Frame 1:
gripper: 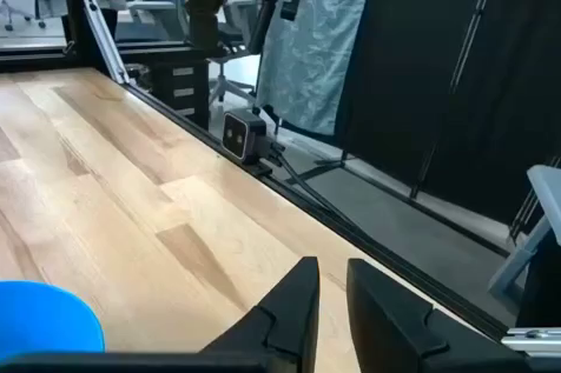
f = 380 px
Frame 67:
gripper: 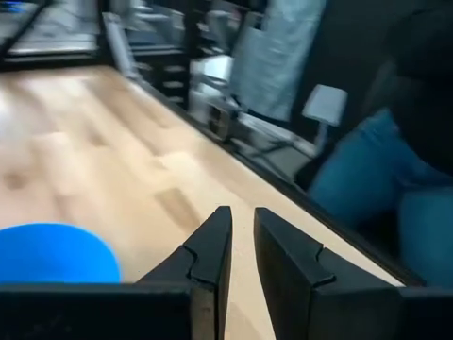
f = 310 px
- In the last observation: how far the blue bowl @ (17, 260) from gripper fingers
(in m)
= 0.194
